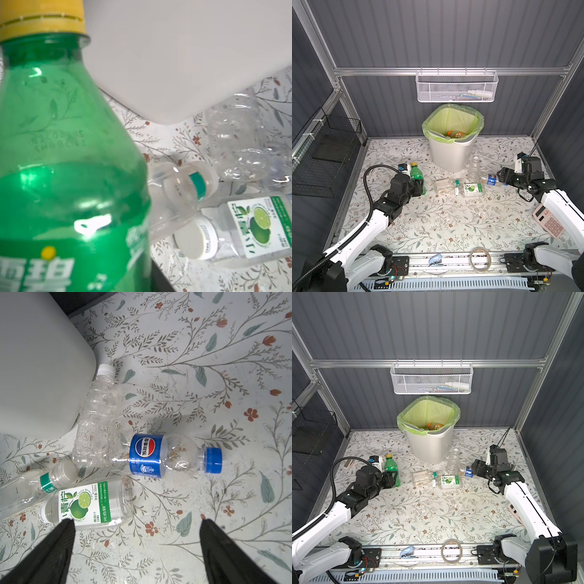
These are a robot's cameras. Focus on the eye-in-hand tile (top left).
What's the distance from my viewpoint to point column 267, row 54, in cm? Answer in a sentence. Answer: Point column 267, row 54 sits 24.3 centimetres from the camera.
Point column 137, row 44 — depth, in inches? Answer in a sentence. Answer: The distance from the camera to point column 137, row 44 is 10.0 inches.
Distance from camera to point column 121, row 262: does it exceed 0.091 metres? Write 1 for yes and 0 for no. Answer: 0
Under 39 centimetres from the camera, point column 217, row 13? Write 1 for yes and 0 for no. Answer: 1
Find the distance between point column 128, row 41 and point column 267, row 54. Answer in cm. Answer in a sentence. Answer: A string stretched from point column 128, row 41 to point column 267, row 54 would measure 11.2 centimetres.
